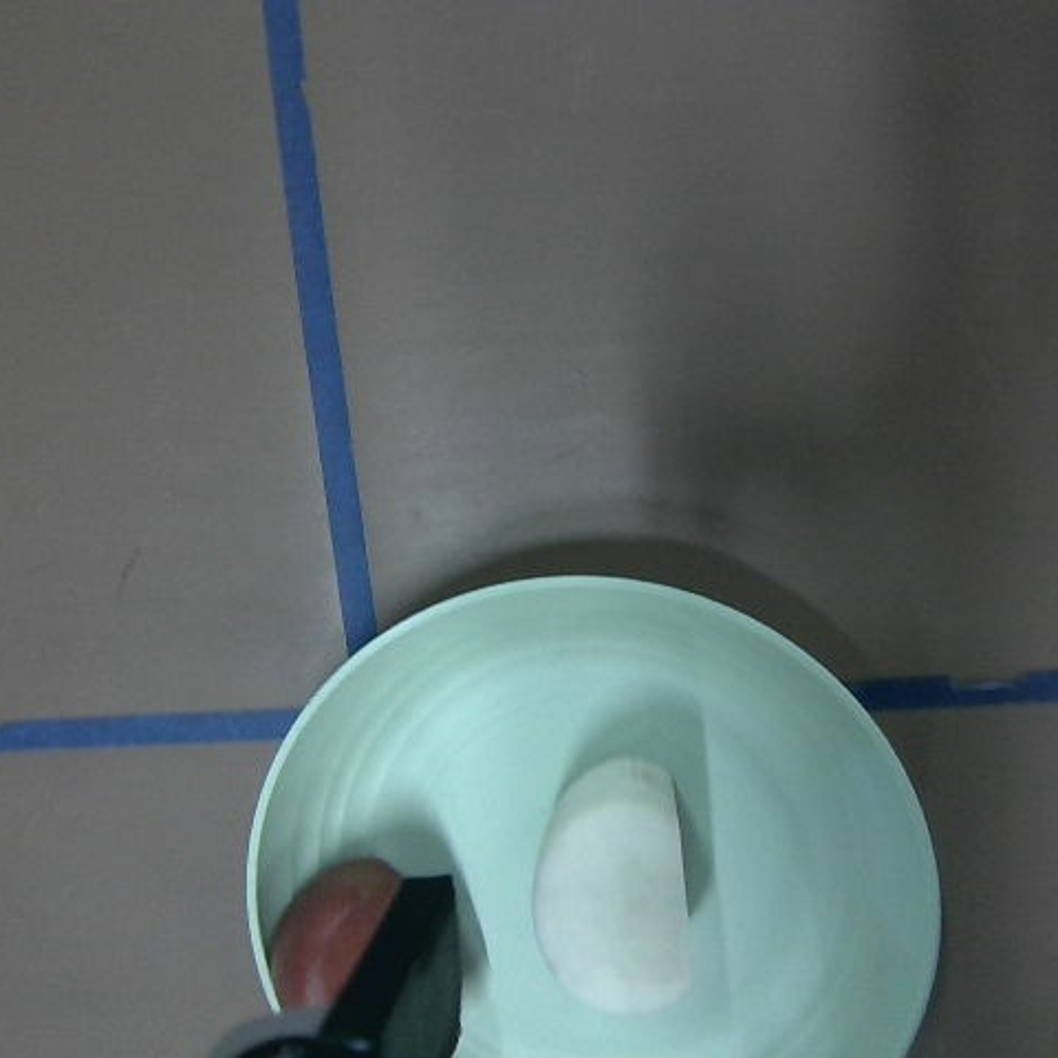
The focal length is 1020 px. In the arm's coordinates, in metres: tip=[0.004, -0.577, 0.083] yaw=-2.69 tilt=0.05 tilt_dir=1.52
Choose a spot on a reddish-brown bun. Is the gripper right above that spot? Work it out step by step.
Reddish-brown bun: pixel (333, 929)
Where the gripper would land: (743, 700)
Offset right in the picture ≈ -0.103 m
Offset up in the picture ≈ -0.054 m
Picture right, in the arm's axes = (cos(yaw), sin(yaw)) = (cos(-2.69), sin(-2.69)) = (-0.900, -0.436)
Picture up, in the arm's axes = (-sin(yaw), cos(yaw)) = (0.436, -0.900)
Move = offset right * picture right + offset up * picture up = -0.103 * (-0.900, -0.436) + (-0.054) * (0.436, -0.900) = (0.069, 0.094) m
Target = tip + move = (0.004, -0.577) + (0.069, 0.094) = (0.073, -0.483) m
Length of the move = sqrt(0.069^2 + 0.094^2) = 0.117 m
Lined up (within 0.02 m)? 0.117 >= 0.02, so no
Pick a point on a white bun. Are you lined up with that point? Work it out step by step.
White bun: pixel (616, 882)
Where the gripper would land: (743, 700)
Offset right in the picture ≈ -0.034 m
Offset up in the picture ≈ -0.050 m
Picture right, in the arm's axes = (cos(yaw), sin(yaw)) = (cos(-2.69), sin(-2.69)) = (-0.900, -0.436)
Picture up, in the arm's axes = (-sin(yaw), cos(yaw)) = (0.436, -0.900)
Move = offset right * picture right + offset up * picture up = -0.034 * (-0.900, -0.436) + (-0.050) * (0.436, -0.900) = (0.009, 0.060) m
Target = tip + move = (0.004, -0.577) + (0.009, 0.060) = (0.013, -0.517) m
Length of the move = sqrt(0.009^2 + 0.060^2) = 0.061 m
Lined up (within 0.02 m)? 0.061 >= 0.02, so no
